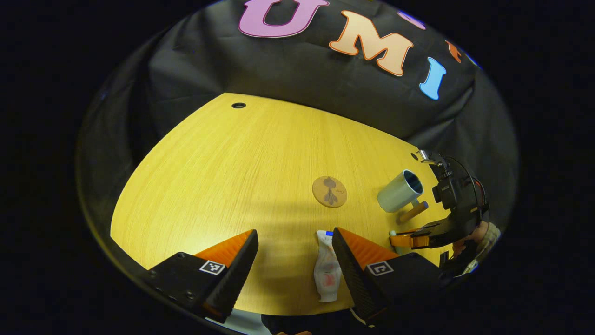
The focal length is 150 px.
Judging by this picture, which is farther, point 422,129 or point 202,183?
point 422,129

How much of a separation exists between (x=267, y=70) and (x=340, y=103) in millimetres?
345

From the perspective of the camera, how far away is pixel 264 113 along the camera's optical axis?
478 millimetres

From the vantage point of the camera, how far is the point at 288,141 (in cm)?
40.6

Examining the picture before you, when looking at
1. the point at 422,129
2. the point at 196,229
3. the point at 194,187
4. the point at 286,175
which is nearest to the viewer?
the point at 196,229

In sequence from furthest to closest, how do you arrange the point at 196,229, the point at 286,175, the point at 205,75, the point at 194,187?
the point at 205,75 → the point at 286,175 → the point at 194,187 → the point at 196,229

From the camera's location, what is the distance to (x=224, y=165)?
0.295m

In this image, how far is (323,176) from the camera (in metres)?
0.346

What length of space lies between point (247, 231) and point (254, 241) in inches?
0.53

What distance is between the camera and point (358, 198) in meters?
0.328

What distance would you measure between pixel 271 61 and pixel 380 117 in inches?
22.08

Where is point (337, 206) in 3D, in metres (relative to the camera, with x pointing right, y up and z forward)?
(0.081, -0.080, 0.296)

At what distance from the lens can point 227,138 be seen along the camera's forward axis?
34.9 centimetres

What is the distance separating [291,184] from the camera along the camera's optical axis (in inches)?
12.19

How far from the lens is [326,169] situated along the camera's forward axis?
0.369m

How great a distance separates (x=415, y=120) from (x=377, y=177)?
0.515 meters

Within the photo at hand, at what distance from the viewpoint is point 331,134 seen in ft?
1.616

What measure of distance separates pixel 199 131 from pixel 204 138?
0.043 metres

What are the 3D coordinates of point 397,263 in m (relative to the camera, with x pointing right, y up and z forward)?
(0.064, -0.066, 0.063)

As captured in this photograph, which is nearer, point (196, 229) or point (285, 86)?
point (196, 229)

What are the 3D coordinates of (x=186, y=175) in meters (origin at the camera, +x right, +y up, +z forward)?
(-0.236, -0.005, 0.250)
